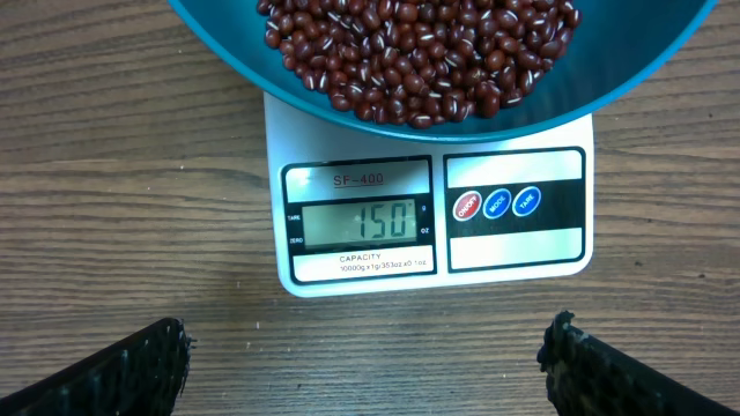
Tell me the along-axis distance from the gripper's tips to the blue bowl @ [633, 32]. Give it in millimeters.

The blue bowl @ [633, 32] is 55 mm ahead.

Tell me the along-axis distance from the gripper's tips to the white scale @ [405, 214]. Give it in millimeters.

The white scale @ [405, 214] is 85 mm ahead.

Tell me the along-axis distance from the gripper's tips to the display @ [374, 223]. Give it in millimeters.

The display @ [374, 223] is 83 mm ahead.

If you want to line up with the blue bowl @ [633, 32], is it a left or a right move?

Easy: right.

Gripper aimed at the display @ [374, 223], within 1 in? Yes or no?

Yes.

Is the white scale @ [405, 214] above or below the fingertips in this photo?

The white scale @ [405, 214] appears above the fingertips in the photo.

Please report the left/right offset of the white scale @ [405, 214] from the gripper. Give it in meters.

That's 0.016 m right.

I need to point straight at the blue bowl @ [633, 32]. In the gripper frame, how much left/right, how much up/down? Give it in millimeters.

Move 80 mm right and 70 mm up.

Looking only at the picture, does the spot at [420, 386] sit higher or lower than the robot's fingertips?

The spot at [420, 386] is lower in the picture.

